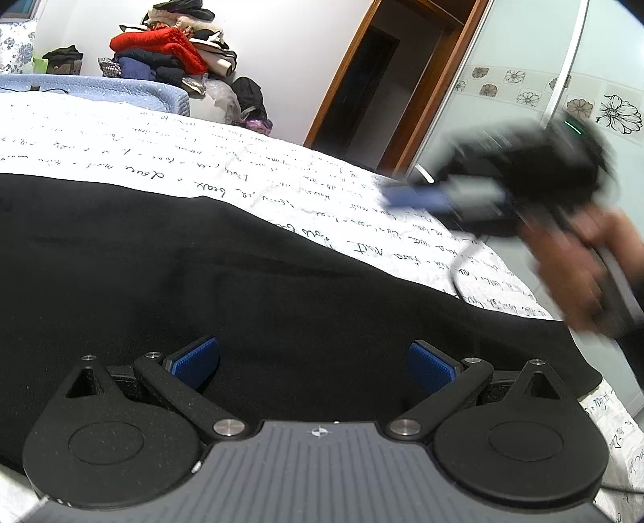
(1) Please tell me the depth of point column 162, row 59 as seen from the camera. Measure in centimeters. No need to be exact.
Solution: 129 centimeters.
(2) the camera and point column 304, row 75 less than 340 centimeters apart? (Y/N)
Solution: Y.
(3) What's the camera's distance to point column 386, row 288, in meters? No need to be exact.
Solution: 0.26 meters.
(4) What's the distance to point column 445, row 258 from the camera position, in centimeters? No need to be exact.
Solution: 41 centimeters.
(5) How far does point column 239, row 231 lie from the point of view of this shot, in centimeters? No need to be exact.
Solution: 23 centimeters.
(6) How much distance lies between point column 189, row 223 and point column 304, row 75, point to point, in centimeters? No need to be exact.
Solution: 249 centimeters.
